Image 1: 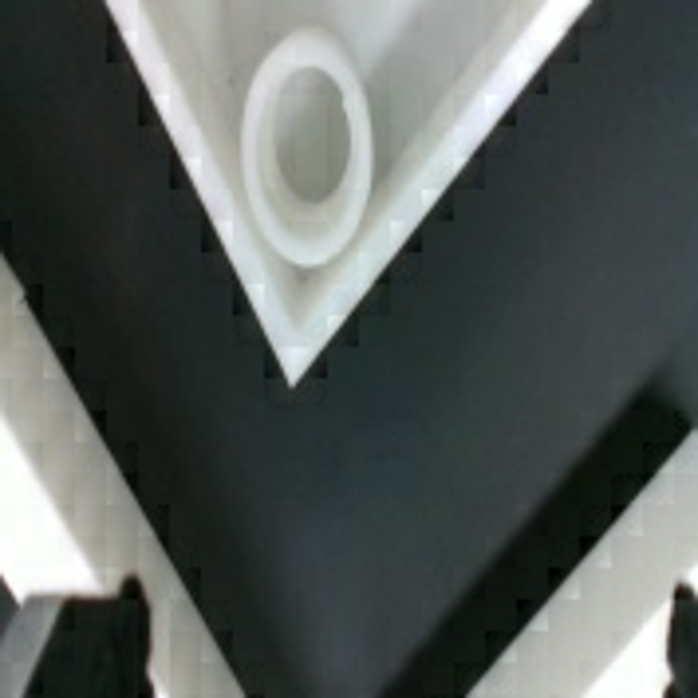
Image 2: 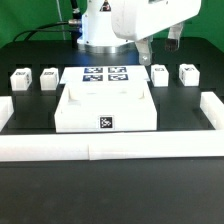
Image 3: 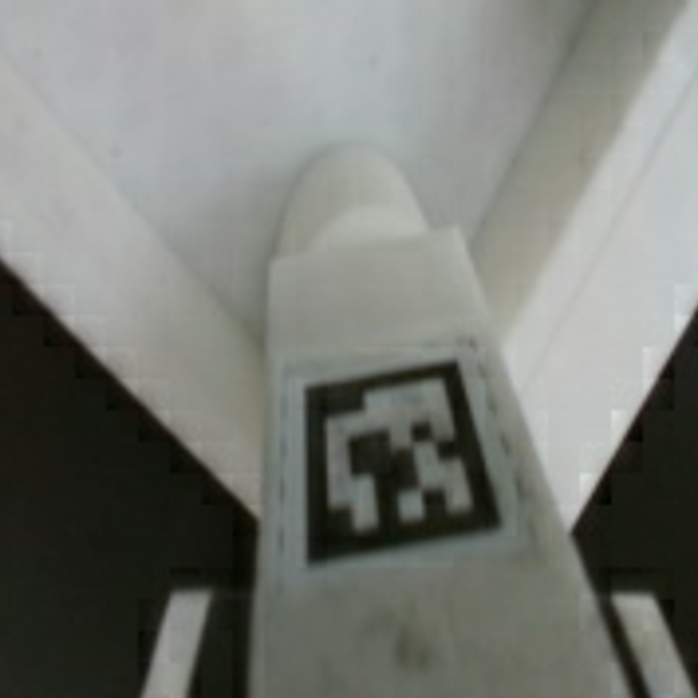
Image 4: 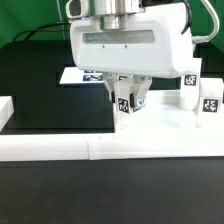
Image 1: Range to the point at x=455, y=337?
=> 19.5 centimeters.
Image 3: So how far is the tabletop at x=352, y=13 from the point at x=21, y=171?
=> 6.1 centimeters.
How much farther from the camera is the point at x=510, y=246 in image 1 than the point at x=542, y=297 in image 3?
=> 7.6 centimeters.
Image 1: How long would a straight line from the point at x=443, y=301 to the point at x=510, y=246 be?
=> 2.3 centimeters.
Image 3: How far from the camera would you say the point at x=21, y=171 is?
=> 10.3 centimeters.
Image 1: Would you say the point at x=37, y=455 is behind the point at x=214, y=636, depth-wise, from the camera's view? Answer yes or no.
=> No.
